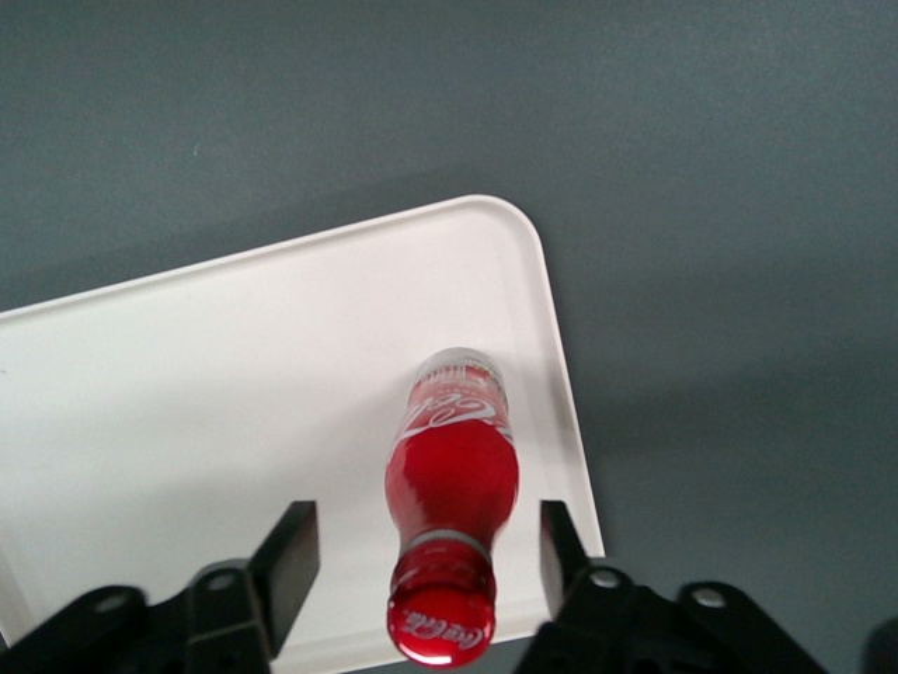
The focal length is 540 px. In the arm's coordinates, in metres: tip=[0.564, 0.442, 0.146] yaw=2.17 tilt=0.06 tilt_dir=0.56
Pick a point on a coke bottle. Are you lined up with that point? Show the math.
Coke bottle: pixel (451, 485)
Spot straight below the gripper: (421, 523)
Offset right in the image ~ 0.008 m
Offset up in the image ~ 0.004 m
Image right, in the arm's axes = (cos(yaw), sin(yaw)) = (cos(2.17), sin(2.17)) = (-0.564, 0.826)
Image up, in the arm's axes = (-sin(yaw), cos(yaw)) = (-0.826, -0.564)
Move = offset right * image right + offset up * image up = 0.008 * (-0.564, 0.826) + 0.004 * (-0.826, -0.564) = (-0.008, 0.004) m
Target = tip + move = (0.564, 0.442) + (-0.008, 0.004) = (0.556, 0.446) m
Distance to move = sqrt((-0.008)**2 + 0.004**2) = 0.009 m
Lined up (within 0.02 m)? 0.009 < 0.02, so yes
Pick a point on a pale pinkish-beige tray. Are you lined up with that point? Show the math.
Pale pinkish-beige tray: pixel (211, 379)
Spot straight below the gripper: (421, 523)
Offset right in the image ~ -0.132 m
Offset up in the image ~ 0.002 m
Image right, in the arm's axes = (cos(yaw), sin(yaw)) = (cos(2.17), sin(2.17)) = (-0.564, 0.826)
Image up, in the arm's axes = (-sin(yaw), cos(yaw)) = (-0.826, -0.564)
Move = offset right * image right + offset up * image up = -0.132 * (-0.564, 0.826) + 0.002 * (-0.826, -0.564) = (0.073, -0.110) m
Target = tip + move = (0.564, 0.442) + (0.073, -0.110) = (0.637, 0.332) m
Distance to move = sqrt(0.073**2 + (-0.110)**2) = 0.132 m
Lined up (within 0.02 m)? 0.132 >= 0.02, so no
